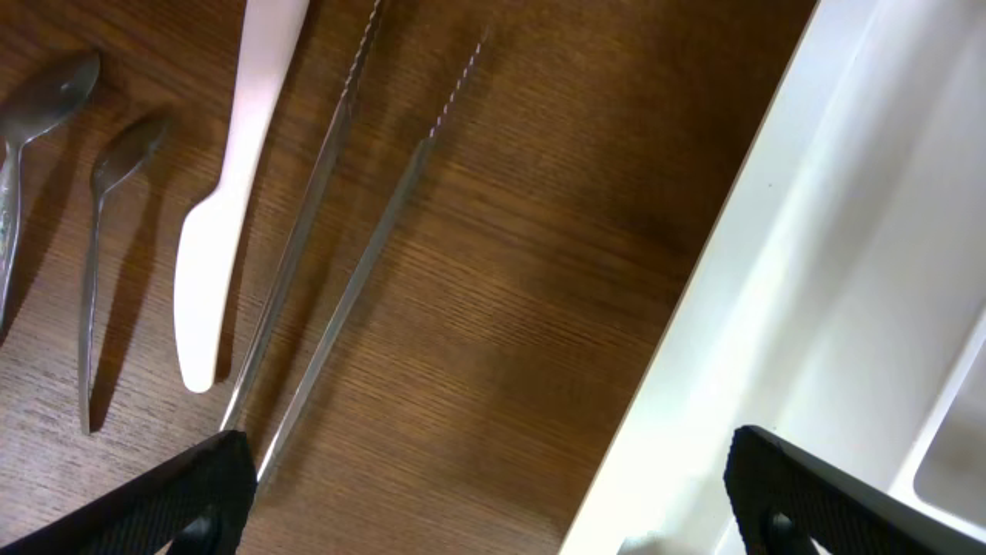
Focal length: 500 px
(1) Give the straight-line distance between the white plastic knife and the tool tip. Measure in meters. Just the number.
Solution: 0.158
